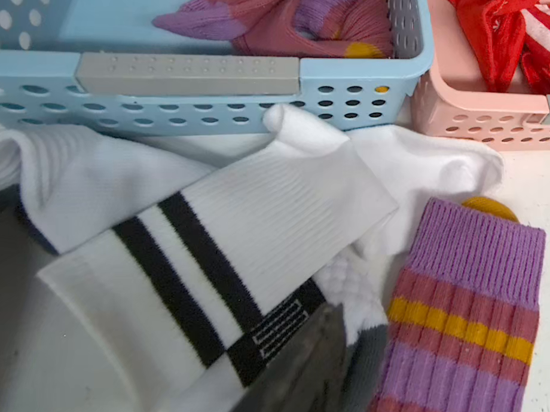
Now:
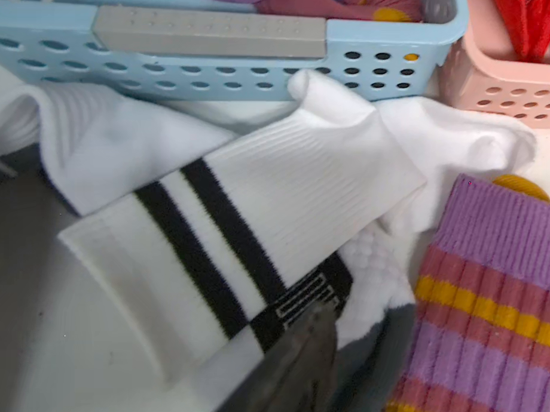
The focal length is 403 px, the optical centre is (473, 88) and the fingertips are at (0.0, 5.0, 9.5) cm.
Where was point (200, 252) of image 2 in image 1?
[177, 284]
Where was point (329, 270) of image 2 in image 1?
[304, 296]
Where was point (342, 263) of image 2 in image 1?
[317, 289]
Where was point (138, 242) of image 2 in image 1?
[117, 277]
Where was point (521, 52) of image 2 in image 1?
[488, 78]
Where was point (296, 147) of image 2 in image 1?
[272, 178]
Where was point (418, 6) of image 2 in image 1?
[389, 39]
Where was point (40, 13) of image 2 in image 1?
[23, 62]
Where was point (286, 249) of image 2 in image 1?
[262, 278]
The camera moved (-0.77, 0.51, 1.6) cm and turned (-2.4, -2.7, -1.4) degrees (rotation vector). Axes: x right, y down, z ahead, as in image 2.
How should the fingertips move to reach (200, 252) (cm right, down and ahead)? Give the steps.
In image 1: (177, 284)
Lens distortion: small
Corrected for the turn = (177, 284) rotated by (2.4, 2.7, 1.4) degrees = (206, 251)
Disparity in x = 206 − 200 = 6 px, too small to triangulate
Depth by eye ≈ 17.6 cm
Right of the camera ≈ -12.0 cm
Down from the camera ≈ 6.7 cm
From the fingertips = (right, down, depth) − fingertips = (-12.0, 6.7, 17.6) − (0.0, 5.0, 9.5) = (-12.0, 1.7, 8.1) cm
Would closing now pinch that exact spot? no
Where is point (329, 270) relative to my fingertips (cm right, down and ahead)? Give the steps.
In image 1: (304, 296)
Lens distortion: small
Corrected for the turn = (304, 296) rotated by (2.4, 2.7, 1.4) degrees = (324, 268)
Disparity in x = 324 − 329 = -5 px, too small to triangulate
Depth by eye ≈ 19.2 cm
Right of the camera ≈ -6.9 cm
Down from the camera ≈ 8.1 cm
From the fingertips = (right, down, depth) − fingertips = (-6.9, 8.1, 19.2) − (0.0, 5.0, 9.5) = (-6.9, 3.1, 9.7) cm
Would closing now pinch that exact spot? no
